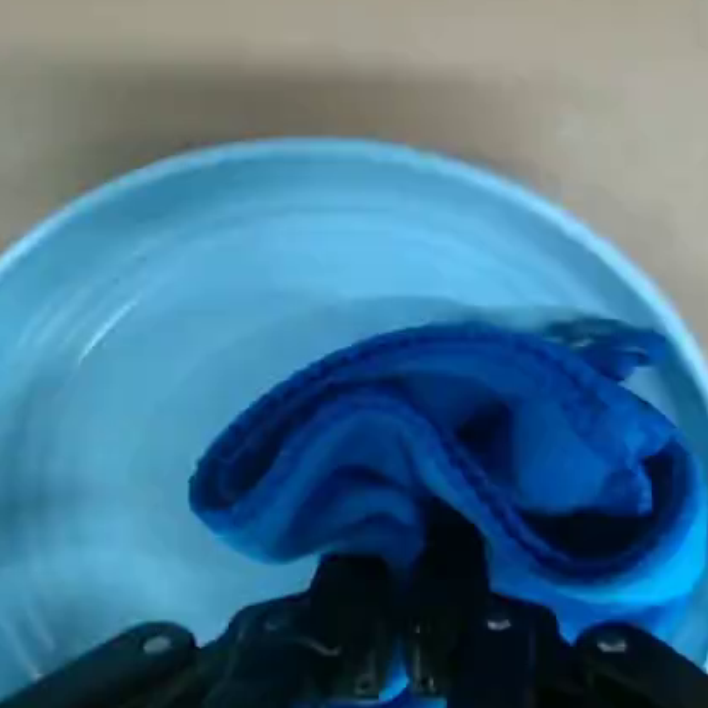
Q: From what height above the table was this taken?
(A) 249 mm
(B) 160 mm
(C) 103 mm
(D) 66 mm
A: (B) 160 mm
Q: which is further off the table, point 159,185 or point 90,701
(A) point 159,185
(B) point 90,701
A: (B) point 90,701
